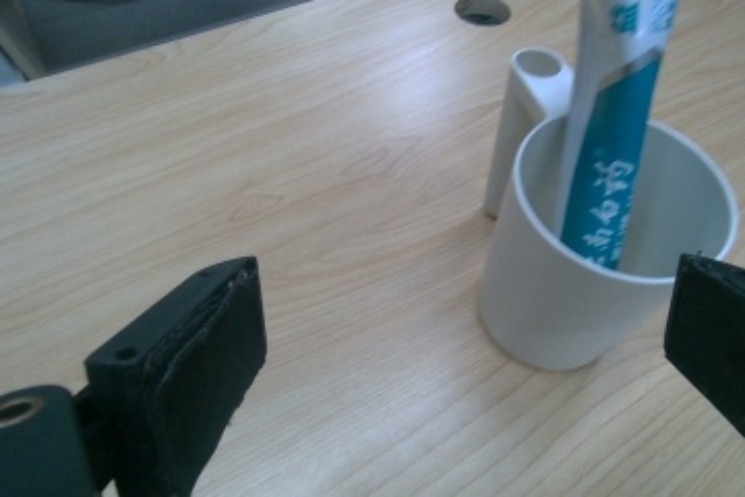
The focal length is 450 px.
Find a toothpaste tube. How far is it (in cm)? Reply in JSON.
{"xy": [623, 25], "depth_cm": 12.6}
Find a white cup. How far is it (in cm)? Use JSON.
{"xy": [559, 305], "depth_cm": 16.0}
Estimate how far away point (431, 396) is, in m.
0.208
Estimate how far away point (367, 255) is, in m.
0.247
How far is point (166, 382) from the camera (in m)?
0.060
